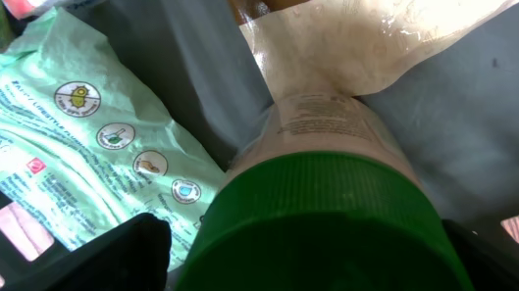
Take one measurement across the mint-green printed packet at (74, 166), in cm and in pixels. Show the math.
Physical size ≈ 7.0 cm
Opposite edges: (27, 209), (154, 96)
Size in the image = √((154 − 27)² + (209 − 96)²) = 170 px
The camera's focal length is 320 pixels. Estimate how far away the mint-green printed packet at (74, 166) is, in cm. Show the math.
Distance = focal length × physical size / size in the image = 320 × 7.0 / 170 = 13.2 cm
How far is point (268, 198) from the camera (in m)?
0.061
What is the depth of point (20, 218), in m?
0.135
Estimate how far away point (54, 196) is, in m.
0.127
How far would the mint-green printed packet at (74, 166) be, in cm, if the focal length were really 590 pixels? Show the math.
Distance = focal length × physical size / size in the image = 590 × 7.0 / 170 = 24.3 cm
